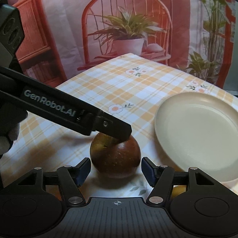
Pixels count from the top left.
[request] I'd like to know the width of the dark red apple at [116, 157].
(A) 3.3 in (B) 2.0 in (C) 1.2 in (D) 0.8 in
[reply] B
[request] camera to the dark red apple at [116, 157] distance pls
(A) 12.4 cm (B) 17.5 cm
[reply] A
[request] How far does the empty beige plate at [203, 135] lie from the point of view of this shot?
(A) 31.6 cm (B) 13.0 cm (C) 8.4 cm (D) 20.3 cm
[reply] D
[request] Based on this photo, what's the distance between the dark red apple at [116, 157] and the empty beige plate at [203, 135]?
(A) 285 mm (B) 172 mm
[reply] B
